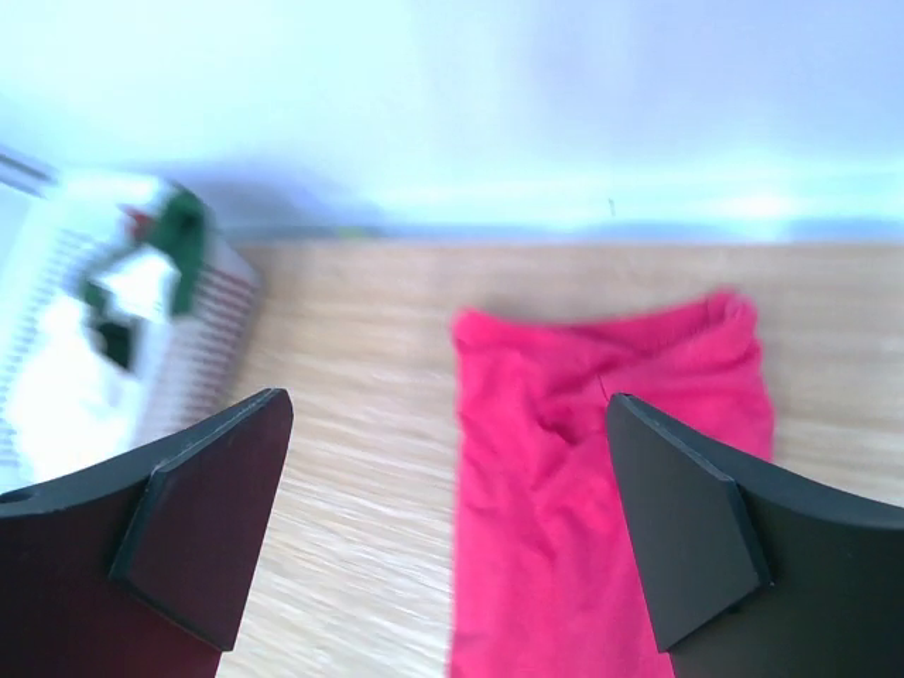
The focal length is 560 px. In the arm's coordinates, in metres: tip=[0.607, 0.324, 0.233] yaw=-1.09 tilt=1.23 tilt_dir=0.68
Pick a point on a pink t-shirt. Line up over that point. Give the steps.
Pink t-shirt: at (551, 606)
Going straight down, the gripper lands at: (623, 466)
Gap right in the image: about -0.049 m
Gap up in the image: about -0.081 m
Image right, in the arm's axes = (cos(yaw), sin(yaw)) = (cos(-1.09), sin(-1.09)) = (0.462, -0.887)
Image up, in the arm's axes = (-sin(yaw), cos(yaw)) = (0.887, 0.462)
Move = gap right * image right + gap up * image up = -0.049 * (0.462, -0.887) + (-0.081) * (0.887, 0.462) = (-0.094, 0.006) m
Goal = tip + move = (0.607, 0.324) + (-0.094, 0.006) = (0.513, 0.330) m
Length of the move = sqrt((-0.094)^2 + 0.006^2) = 0.094 m
Lined up before the move (within 0.02 m)? 0.094 >= 0.02, so no
